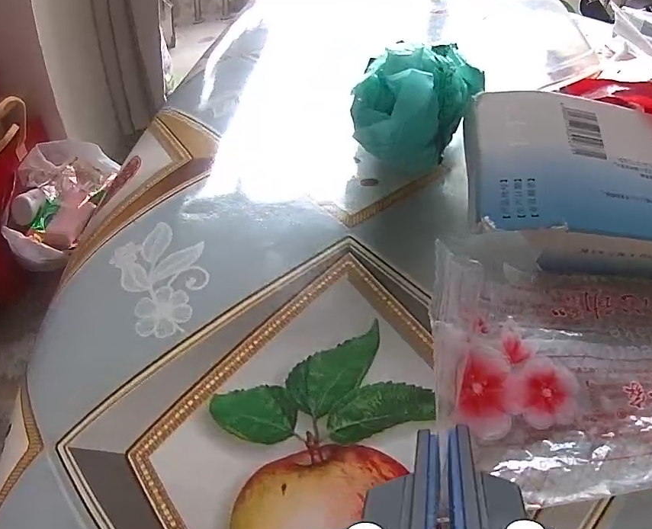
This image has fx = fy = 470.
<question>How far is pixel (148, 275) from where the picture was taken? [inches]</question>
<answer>The camera is 6.8 inches from pixel (148, 275).</answer>
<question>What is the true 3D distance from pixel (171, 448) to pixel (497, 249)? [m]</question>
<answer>Roughly 0.129 metres.</answer>
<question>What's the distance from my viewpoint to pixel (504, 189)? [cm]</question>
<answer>16.0 centimetres from the camera.</answer>
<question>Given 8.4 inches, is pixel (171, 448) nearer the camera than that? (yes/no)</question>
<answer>Yes.</answer>
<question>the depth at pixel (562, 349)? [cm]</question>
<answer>Depth: 13.7 centimetres.</answer>
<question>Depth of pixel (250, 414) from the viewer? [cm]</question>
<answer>It's 13.1 centimetres away.</answer>
